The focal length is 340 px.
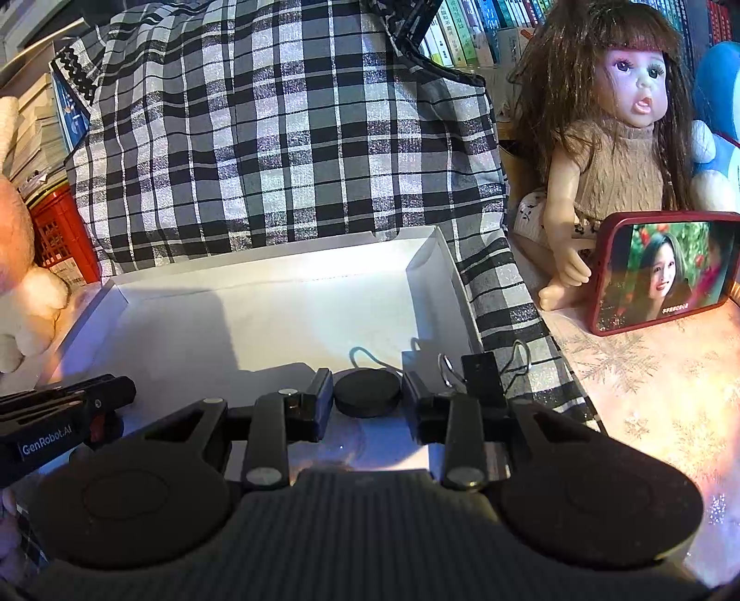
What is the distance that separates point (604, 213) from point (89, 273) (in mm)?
546

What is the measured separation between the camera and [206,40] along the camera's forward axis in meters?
0.207

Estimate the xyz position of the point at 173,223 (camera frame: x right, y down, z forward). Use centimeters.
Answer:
(-16.1, -5.9, 25.1)

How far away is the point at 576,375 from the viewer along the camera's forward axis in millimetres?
158

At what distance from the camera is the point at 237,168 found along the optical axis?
0.248m

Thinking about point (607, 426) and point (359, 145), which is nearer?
point (607, 426)

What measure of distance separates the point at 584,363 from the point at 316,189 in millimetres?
223

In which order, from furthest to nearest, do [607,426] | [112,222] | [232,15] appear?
[112,222] > [232,15] > [607,426]

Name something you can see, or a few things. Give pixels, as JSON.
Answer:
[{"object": "black disc", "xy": [368, 393]}]

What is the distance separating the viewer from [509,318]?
0.651 ft

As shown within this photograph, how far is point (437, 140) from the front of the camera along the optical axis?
0.242m

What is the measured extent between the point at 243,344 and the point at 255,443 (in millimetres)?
164

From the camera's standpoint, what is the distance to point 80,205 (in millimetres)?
245

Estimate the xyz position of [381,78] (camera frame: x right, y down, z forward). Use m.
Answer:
(0.012, -0.166, 0.228)

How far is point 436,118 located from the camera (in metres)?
0.234

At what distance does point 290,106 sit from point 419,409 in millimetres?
237

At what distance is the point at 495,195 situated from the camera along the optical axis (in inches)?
9.81
